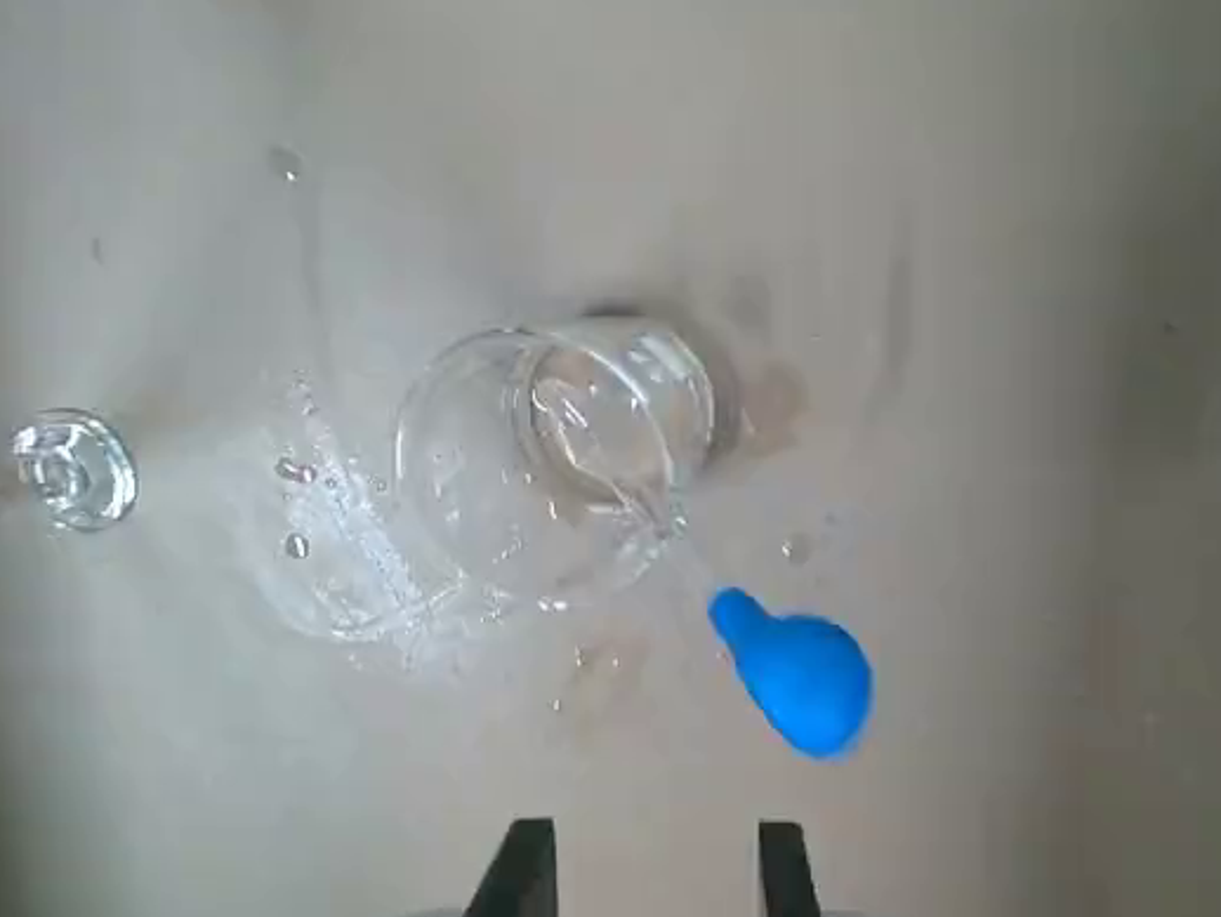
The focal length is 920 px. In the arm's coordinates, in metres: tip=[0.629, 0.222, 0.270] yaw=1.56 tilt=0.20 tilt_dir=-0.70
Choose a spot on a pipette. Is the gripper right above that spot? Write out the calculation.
Pipette: at (793, 675)
Going straight down, the gripper lands at: (734, 624)
Offset right in the image ≈ 0.019 m
Offset up in the image ≈ 0.008 m, ignoring height (the point only appears below the landing spot because of the viewpoint)
Image right, in the arm's axes = (cos(yaw), sin(yaw)) = (cos(1.56), sin(1.56)) = (0.011, 1.000)
Image up, in the arm's axes = (-sin(yaw), cos(yaw)) = (-1.000, 0.011)
Move = offset right × image right + offset up × image up = 0.019 × (0.011, 1.000) + 0.008 × (-1.000, 0.011) = (-0.008, 0.019) m
Goal = tip + move = (0.629, 0.222) + (-0.008, 0.019) = (0.621, 0.241) m
Distance to move = √((-0.008)² + 0.019²) = 0.021 m
Lined up (within 0.02 m)? 0.021 ≥ 0.02, so no
